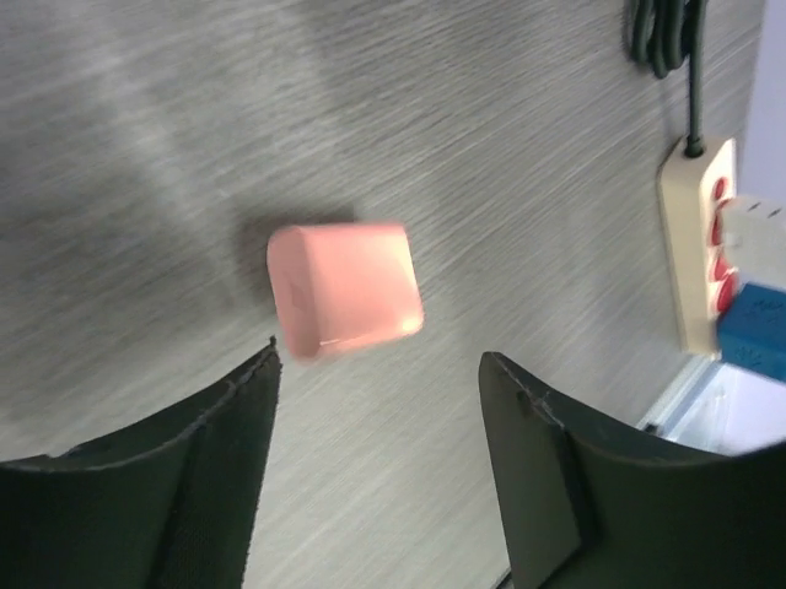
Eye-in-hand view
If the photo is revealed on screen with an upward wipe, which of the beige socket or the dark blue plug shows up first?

the dark blue plug

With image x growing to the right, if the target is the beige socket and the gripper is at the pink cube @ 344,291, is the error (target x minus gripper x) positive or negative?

positive

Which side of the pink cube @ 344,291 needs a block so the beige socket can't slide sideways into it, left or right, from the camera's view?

right

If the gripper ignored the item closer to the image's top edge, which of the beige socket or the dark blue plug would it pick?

the dark blue plug

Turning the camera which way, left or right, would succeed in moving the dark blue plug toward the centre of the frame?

right

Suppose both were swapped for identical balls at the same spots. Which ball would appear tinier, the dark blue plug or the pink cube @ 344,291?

the dark blue plug

